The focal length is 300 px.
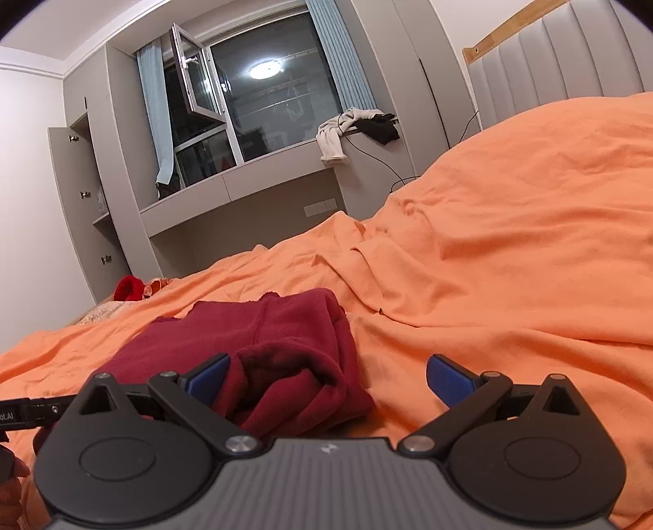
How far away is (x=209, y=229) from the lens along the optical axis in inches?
90.73

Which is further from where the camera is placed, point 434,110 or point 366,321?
point 434,110

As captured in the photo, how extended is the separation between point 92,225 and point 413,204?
2.414m

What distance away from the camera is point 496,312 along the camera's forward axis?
209 millimetres

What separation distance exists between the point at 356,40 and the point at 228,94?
123.2cm

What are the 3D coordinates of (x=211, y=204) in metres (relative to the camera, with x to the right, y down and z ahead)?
(-0.754, -0.495, 1.771)

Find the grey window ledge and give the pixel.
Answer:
(229,192)

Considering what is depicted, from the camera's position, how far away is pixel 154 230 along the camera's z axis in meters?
1.821

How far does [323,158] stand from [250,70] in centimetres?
148.6

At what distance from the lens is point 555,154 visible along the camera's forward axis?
0.273m

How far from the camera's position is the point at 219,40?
190.7cm

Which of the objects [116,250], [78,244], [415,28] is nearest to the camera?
[415,28]

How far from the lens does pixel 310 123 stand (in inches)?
93.37

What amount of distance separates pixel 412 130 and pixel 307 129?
3.654 feet

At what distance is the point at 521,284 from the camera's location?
0.688 feet

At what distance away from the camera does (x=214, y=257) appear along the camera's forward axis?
2375mm

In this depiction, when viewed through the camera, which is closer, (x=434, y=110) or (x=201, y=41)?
(x=434, y=110)

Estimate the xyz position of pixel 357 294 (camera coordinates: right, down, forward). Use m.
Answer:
(0.030, 0.013, 0.347)
